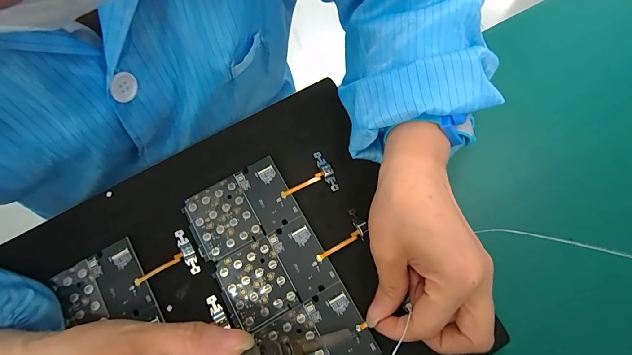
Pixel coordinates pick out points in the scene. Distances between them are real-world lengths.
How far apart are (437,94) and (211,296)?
0.21 meters

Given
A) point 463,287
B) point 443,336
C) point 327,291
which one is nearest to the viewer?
point 463,287

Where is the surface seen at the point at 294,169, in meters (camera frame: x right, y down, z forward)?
(-0.017, -0.007, 0.266)

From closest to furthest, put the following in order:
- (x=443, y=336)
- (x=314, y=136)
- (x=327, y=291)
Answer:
(x=443, y=336), (x=327, y=291), (x=314, y=136)

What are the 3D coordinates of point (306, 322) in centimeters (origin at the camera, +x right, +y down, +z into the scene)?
(-0.7, 10.3, 23.3)

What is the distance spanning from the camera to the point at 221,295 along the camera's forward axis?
23.8 cm

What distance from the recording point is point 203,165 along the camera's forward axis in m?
0.27

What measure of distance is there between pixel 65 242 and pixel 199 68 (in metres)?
0.17

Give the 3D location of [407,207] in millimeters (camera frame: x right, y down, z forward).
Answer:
(56, 19, 201)

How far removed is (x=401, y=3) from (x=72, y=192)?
31.6 centimetres

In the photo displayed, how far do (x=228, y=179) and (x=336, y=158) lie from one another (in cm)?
8.9

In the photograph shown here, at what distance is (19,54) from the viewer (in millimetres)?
169

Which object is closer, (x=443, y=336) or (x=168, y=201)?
(x=443, y=336)

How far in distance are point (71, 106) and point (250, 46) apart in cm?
12.5

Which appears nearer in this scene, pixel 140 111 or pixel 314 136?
pixel 140 111

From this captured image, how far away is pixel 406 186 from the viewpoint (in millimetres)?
205

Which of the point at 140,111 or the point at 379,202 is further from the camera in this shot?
the point at 140,111

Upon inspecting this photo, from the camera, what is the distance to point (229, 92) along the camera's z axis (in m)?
0.27

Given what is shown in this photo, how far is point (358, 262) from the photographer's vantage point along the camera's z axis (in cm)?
24.7

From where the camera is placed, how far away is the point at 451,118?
21.8 cm

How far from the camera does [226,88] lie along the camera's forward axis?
26.4 cm

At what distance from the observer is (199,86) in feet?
0.80
